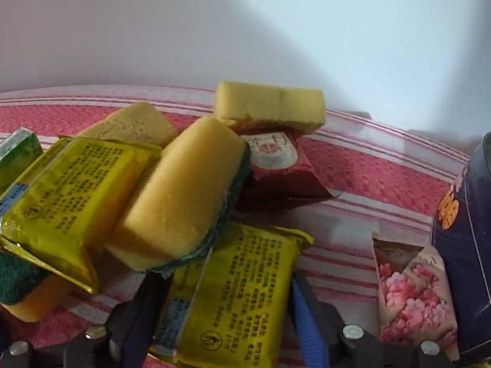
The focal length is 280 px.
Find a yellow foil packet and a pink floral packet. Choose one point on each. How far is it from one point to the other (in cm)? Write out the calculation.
Yellow foil packet: at (226, 307), depth ≈ 9.7 cm
Pink floral packet: at (418, 297), depth ≈ 10.5 cm
Difference in the image plane ≈ 9.3 cm
Depth difference = 10.5 − 9.7 = 0.8 cm
Straight-line distance = √(difference in the image plane² + depth difference²) = √(9.3² + 0.8²) = 9.3 cm
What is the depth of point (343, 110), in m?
0.243
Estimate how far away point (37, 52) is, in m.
0.240
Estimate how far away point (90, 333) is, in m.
0.069
